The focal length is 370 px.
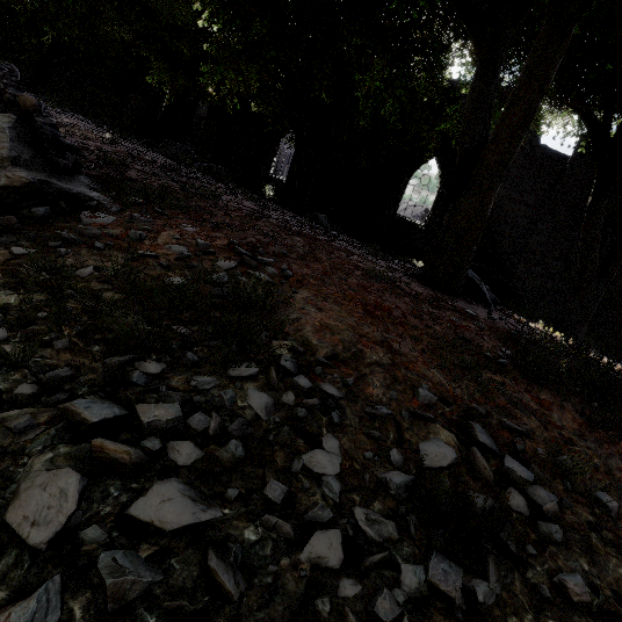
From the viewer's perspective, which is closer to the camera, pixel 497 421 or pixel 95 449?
pixel 95 449

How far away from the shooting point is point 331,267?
12.1 ft

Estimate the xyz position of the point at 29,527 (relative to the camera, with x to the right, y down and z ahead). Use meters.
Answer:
(-0.79, 0.61, 1.06)

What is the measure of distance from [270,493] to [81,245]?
2.36m

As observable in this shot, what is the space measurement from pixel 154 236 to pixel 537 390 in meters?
3.29

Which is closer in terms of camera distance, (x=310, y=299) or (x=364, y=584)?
(x=364, y=584)

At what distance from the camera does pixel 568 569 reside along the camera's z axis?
54.9 inches

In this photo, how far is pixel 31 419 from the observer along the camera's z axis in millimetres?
1367

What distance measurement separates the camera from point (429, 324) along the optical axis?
311 cm

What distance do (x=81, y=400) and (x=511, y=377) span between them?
8.83 feet

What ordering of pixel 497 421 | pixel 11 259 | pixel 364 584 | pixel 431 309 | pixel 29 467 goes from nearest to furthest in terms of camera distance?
1. pixel 364 584
2. pixel 29 467
3. pixel 497 421
4. pixel 11 259
5. pixel 431 309

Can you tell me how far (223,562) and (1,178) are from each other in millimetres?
3292

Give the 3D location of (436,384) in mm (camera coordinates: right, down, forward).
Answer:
(816, 476, 2326)

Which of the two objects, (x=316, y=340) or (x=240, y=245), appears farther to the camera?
(x=240, y=245)

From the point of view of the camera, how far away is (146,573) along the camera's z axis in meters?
1.03

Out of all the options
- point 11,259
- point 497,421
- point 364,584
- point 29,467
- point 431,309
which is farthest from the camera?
point 431,309

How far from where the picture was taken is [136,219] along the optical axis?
137 inches

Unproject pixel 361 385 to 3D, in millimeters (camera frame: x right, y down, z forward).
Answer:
(298, 434, 2108)

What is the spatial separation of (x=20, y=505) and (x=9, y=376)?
2.12 ft

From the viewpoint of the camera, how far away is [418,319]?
3.19 metres

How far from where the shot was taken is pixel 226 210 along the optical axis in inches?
181

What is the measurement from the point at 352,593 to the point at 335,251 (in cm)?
383

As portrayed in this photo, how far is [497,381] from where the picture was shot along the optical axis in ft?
8.31
